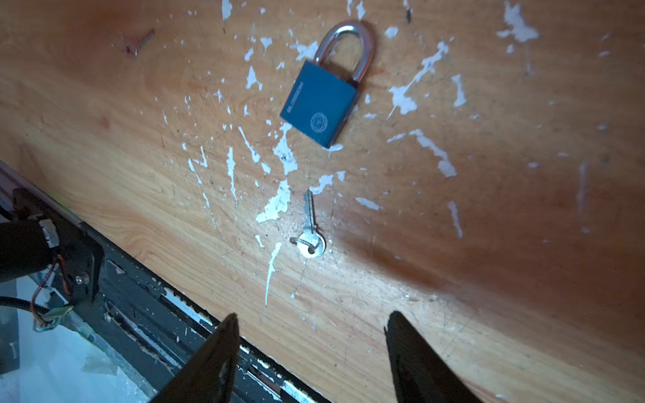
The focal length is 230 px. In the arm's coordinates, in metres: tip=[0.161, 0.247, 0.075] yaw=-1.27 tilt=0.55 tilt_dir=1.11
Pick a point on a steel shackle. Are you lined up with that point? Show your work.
Steel shackle: at (354, 27)
Spot straight below the gripper: (349, 268)
Offset right in the picture ≈ 0.004 m
Offset up in the picture ≈ 0.135 m
Picture right, in the arm's axes = (cos(yaw), sin(yaw)) = (cos(-1.27), sin(-1.27)) = (0.296, -0.955)
Picture up, in the arm's axes = (-sin(yaw), cos(yaw)) = (0.955, 0.296)
Move = offset right × picture right + offset up × picture up = 0.004 × (0.296, -0.955) + 0.135 × (0.955, 0.296) = (0.130, 0.036) m
New position = tip + move = (0.161, 0.247) + (0.130, 0.036) = (0.291, 0.283) m
Distance to move = √(0.130² + 0.036²) = 0.135 m
Lined up (within 0.02 m)? 0.135 ≥ 0.02, so no
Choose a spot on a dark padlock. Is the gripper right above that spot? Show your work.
Dark padlock: at (323, 97)
Spot straight below the gripper: (349, 268)
Offset right in the picture ≈ -0.011 m
Offset up in the picture ≈ 0.099 m
Picture right, in the arm's axes = (cos(yaw), sin(yaw)) = (cos(-1.27), sin(-1.27)) = (0.296, -0.955)
Picture up, in the arm's axes = (-sin(yaw), cos(yaw)) = (0.955, 0.296)
Move = offset right × picture right + offset up × picture up = -0.011 × (0.296, -0.955) + 0.099 × (0.955, 0.296) = (0.091, 0.040) m
New position = tip + move = (0.161, 0.247) + (0.091, 0.040) = (0.252, 0.287) m
Distance to move = √(0.091² + 0.040²) = 0.099 m
Lined up (within 0.02 m)? 0.099 ≥ 0.02, so no
